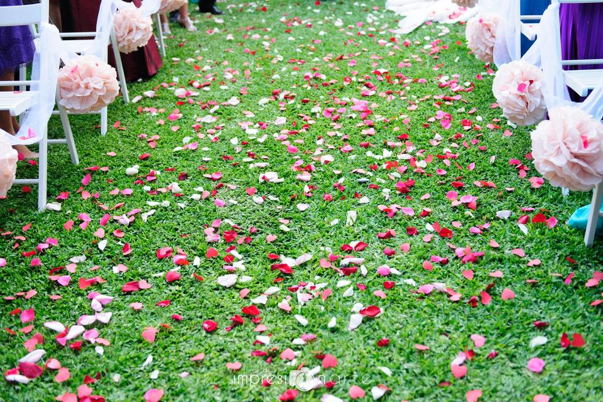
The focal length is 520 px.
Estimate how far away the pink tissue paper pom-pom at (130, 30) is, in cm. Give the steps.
Edge pixels: (130, 2), (130, 53)
Actual span ≈ 34.3 cm
Apparent span = 53 − 2 = 51 px
Distance = focal length × actual span / apparent span = 520 × 34.3 / 51 = 349.7 cm
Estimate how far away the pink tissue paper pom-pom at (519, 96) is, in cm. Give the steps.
Edge pixels: (521, 59), (521, 125)
Actual span ≈ 31.6 cm
Apparent span = 125 − 59 = 66 px
Distance = focal length × actual span / apparent span = 520 × 31.6 / 66 = 249.0 cm
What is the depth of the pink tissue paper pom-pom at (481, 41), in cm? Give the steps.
Edge pixels: (487, 13), (481, 61)
Actual span ≈ 29.7 cm
Apparent span = √((487 − 481)² + (61 − 13)²) = 48 px
Distance = focal length × actual span / apparent span = 520 × 29.7 / 48 = 321.8 cm
